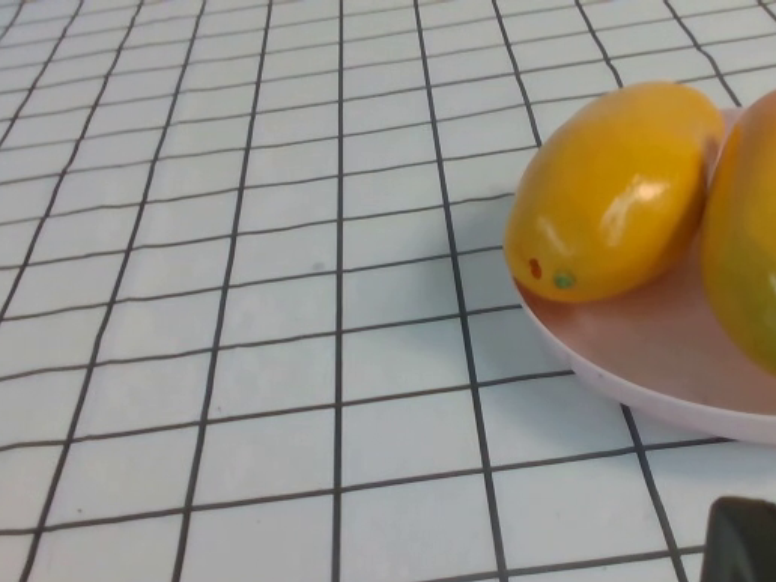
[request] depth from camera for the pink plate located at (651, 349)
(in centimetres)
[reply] around 31.6 cm
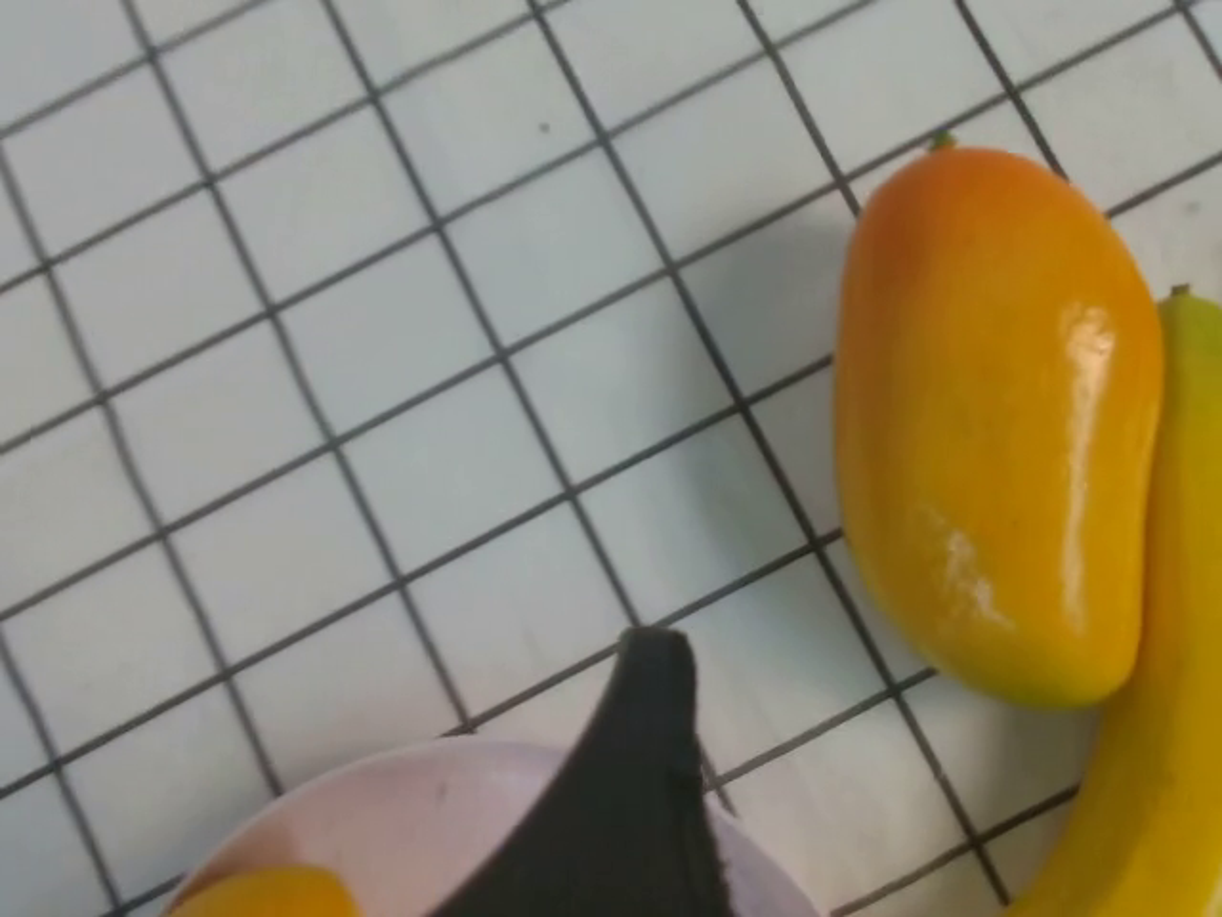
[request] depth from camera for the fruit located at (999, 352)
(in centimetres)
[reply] around 22.8 cm
